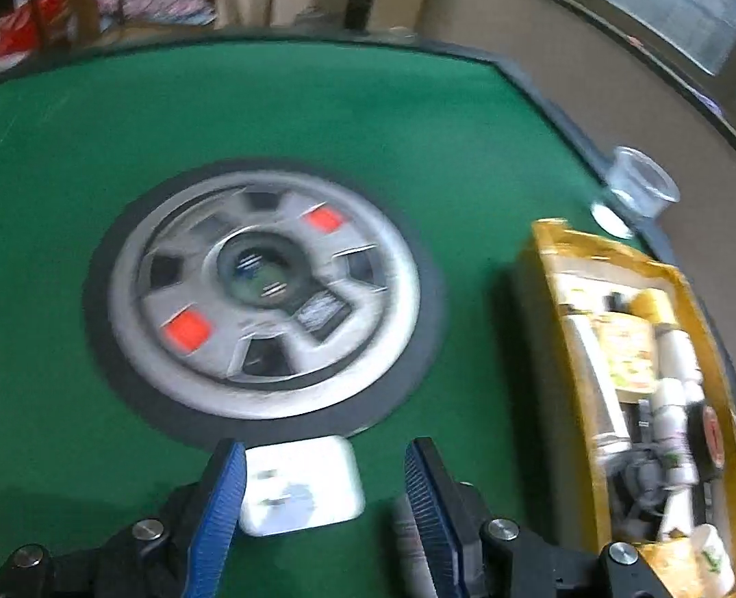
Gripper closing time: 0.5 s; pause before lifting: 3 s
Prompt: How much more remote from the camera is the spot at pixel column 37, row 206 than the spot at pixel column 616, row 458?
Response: 1.5 in

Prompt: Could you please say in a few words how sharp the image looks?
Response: Somewhat blurry, with soft details.

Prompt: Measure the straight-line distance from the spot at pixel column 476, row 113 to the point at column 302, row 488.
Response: 17.0 in

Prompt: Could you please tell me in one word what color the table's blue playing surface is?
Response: Green

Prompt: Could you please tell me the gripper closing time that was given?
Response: The gripper closing time is 0.5 s.

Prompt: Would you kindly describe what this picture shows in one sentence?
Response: A gripper with two blue-padded fingers is over a table with a round silver and black fixture, a white rounded rectangular object, a clear cup and a box of assorted items.

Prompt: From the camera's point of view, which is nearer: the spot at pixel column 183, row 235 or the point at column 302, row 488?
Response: the point at column 302, row 488

